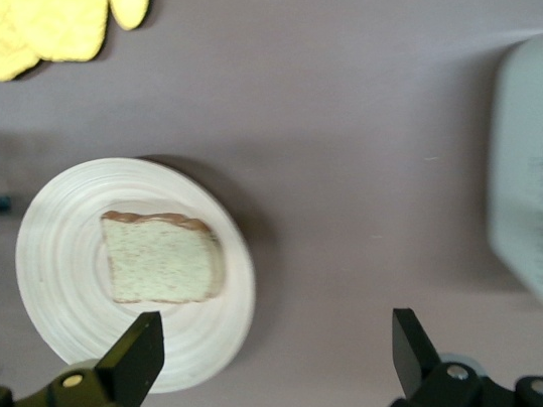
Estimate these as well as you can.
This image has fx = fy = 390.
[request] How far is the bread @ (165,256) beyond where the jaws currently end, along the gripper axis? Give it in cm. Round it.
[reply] Roughly 30 cm ahead of the tips.
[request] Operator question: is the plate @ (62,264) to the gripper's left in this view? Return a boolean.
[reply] true
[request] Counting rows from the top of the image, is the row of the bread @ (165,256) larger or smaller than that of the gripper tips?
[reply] The row number is smaller for the bread @ (165,256).
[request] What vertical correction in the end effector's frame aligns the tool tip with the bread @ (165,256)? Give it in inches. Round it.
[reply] Go 3 in down.
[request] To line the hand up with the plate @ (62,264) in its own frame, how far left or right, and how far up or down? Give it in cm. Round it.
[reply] Move 29 cm left and 9 cm down.
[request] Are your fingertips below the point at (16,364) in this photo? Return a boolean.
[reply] False.
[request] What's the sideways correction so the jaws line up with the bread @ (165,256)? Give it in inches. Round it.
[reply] From here, 6 in left.
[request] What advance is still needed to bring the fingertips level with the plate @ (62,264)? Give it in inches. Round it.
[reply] About 13 in, forward only.
